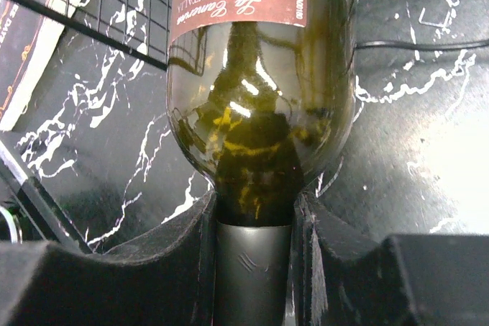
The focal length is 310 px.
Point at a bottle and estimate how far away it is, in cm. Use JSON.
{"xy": [261, 81], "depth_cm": 9.8}
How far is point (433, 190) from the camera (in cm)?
15.4
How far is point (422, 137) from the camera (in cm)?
15.7
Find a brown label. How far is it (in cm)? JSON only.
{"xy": [211, 2], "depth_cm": 9.8}
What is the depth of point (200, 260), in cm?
9.4
